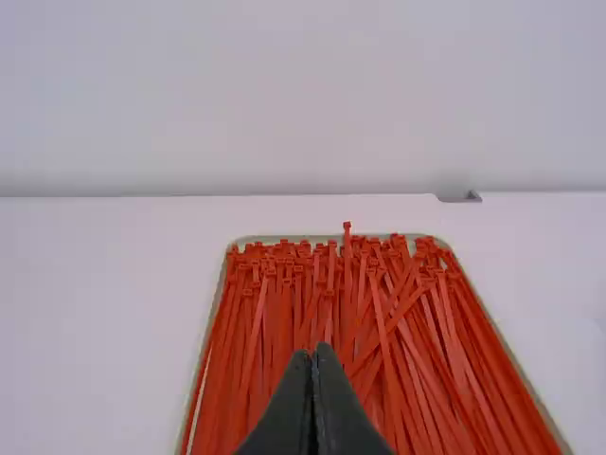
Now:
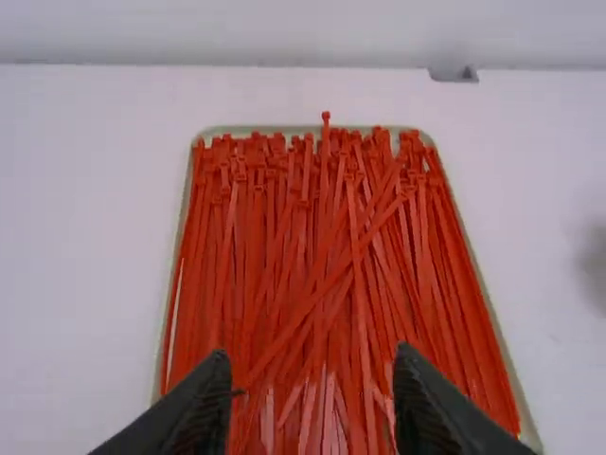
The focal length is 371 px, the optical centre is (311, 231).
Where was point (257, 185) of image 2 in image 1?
[285, 278]
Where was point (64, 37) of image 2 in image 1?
[131, 177]
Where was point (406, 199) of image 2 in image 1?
[428, 289]
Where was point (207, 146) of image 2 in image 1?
[241, 251]
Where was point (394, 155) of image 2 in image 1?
[412, 255]
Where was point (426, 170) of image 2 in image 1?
[444, 267]
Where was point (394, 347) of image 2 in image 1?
[432, 431]
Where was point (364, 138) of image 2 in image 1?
[382, 243]
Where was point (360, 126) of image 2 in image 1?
[378, 234]
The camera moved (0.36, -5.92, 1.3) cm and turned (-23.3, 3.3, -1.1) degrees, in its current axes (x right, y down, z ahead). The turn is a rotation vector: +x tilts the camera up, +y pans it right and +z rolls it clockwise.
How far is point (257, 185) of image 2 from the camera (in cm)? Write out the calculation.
Match in image 1: (285, 278)
Lens distortion: small
Without the rotation = (285, 278) rotated by (23.3, -3.3, 1.1) degrees = (262, 123)
Parallax in y = 123 − 185 = -62 px
Pixels from centre = 123 − 231 = -108 px
Depth = (focal length × move down − pixels from centre × move ahead) ÷ parallax = (371 × (-5.92) − (-108) × 1.3) ÷ (-62) = (-2196.32 − (-140.4)) ÷ (-62) = -2055.92 ÷ (-62) = 33.2 cm
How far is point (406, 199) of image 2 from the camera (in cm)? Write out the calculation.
Match in image 1: (428, 289)
Lens distortion: small
Without the rotation = (428, 289) rotated by (23.3, -3.3, 1.1) degrees = (407, 138)
Parallax in y = 138 − 199 = -61 px
Pixels from centre = 138 − 231 = -93 px
Depth = (focal length × move down − pixels from centre × move ahead) ÷ parallax = (371 × (-5.92) − (-93) × 1.3) ÷ (-61) = (-2196.32 − (-120.9)) ÷ (-61) = -2075.42 ÷ (-61) = 34.0 cm
